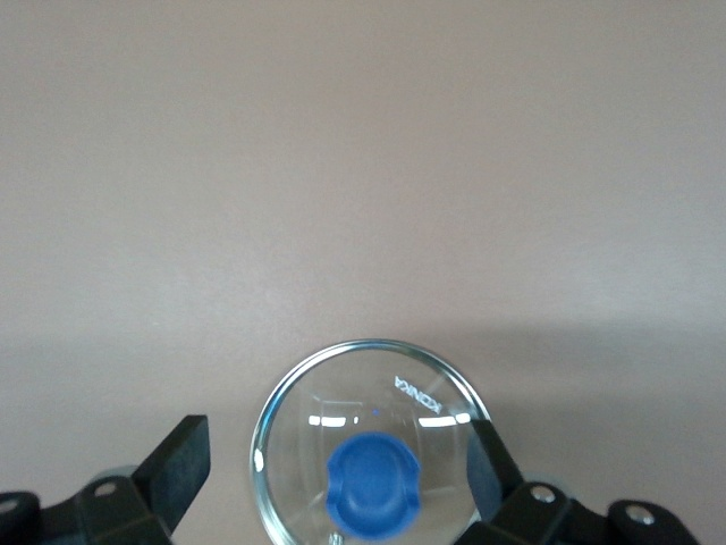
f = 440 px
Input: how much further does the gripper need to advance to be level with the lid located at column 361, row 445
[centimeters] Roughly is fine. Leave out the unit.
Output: 9
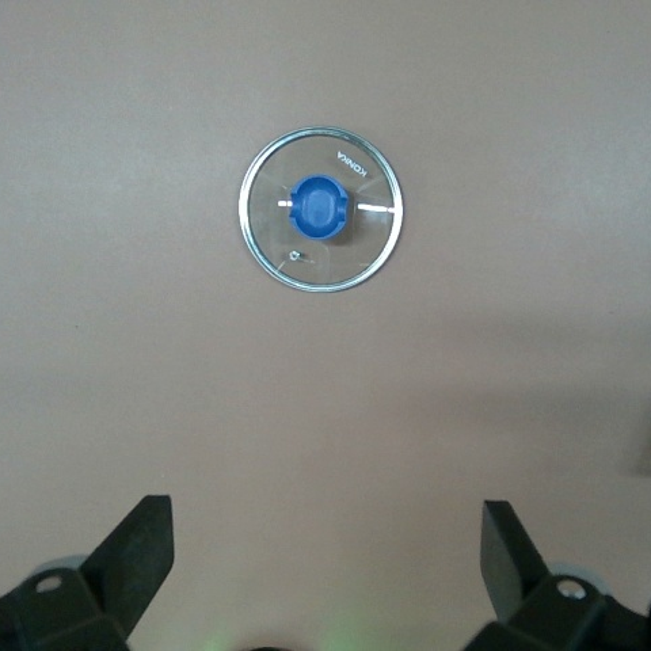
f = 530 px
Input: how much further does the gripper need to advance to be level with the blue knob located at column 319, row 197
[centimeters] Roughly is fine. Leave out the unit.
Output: 36
